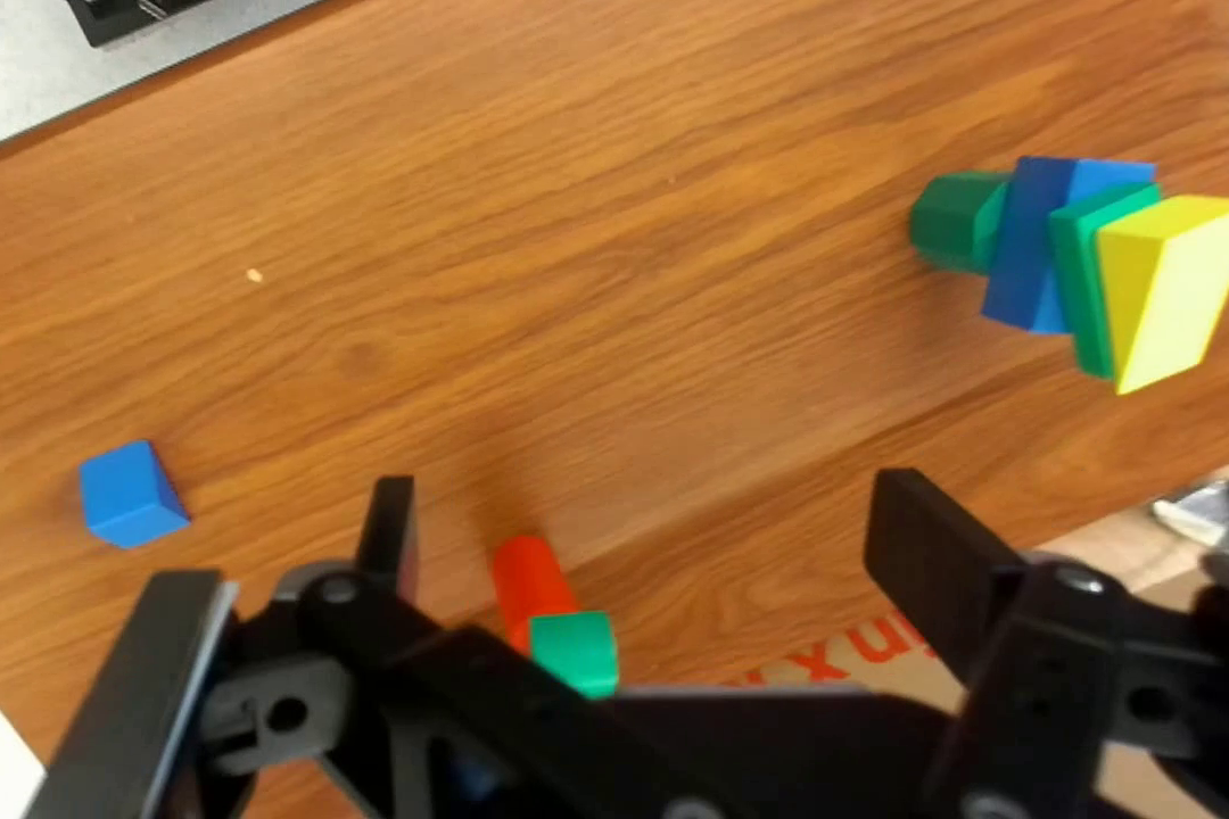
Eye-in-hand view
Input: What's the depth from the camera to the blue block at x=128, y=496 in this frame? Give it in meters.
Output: Approx. 0.316 meters.
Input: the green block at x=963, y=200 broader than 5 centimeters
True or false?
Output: False.
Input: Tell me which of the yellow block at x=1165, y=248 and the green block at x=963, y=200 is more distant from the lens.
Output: The green block.
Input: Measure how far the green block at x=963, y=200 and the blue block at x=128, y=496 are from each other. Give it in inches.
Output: Approx. 13.3 inches.
